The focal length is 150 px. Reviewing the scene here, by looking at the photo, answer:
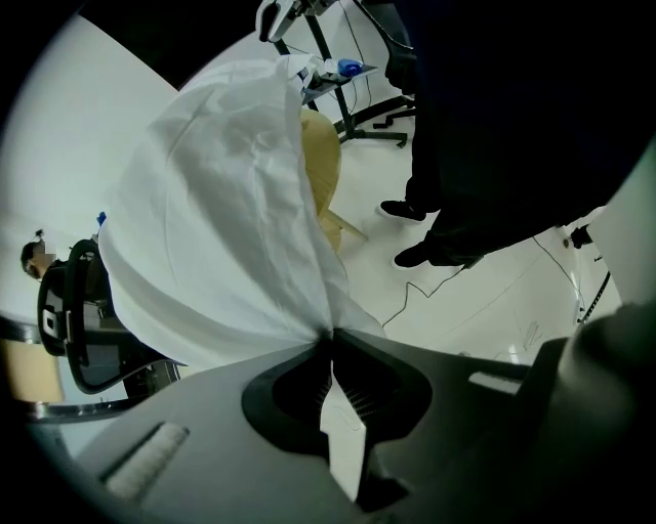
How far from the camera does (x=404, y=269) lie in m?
0.788

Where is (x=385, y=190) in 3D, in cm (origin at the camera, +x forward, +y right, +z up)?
(94.0, 36.3, 44.1)

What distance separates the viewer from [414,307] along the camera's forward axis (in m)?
0.752

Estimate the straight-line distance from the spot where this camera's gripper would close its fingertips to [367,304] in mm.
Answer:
773

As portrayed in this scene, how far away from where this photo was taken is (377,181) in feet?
3.182

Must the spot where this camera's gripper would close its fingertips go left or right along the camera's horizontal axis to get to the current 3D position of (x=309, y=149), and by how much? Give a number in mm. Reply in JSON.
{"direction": "left", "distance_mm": 48}

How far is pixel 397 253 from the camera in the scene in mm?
842

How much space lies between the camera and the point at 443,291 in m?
0.725

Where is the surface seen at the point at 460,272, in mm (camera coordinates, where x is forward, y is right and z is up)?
(715, 727, -85)

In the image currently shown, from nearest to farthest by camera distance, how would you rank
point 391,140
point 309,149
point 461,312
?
point 309,149 < point 461,312 < point 391,140

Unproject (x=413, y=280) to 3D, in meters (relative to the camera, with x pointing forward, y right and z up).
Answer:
(0.783, 0.453, -0.128)

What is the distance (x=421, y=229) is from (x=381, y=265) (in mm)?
323

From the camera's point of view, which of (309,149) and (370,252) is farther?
(370,252)

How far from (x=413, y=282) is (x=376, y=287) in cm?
20.5

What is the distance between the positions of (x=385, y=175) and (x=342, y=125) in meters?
0.677

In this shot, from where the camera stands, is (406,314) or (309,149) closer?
(309,149)

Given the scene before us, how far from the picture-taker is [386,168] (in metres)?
0.970

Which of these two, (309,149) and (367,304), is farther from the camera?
(367,304)

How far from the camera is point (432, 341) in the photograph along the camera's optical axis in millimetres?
683

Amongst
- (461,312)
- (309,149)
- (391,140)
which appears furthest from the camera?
(391,140)

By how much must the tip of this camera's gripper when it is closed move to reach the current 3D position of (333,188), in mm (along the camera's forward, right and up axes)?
(125, -3, 164)

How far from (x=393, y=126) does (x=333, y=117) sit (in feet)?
1.680

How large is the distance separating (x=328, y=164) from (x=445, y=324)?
3.033 ft

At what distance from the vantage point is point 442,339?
2.197 ft

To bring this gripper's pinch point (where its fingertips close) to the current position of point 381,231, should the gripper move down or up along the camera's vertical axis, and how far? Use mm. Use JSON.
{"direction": "up", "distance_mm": 209}

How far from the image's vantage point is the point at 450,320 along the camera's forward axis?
680mm

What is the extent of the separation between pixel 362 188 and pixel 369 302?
2.418 feet
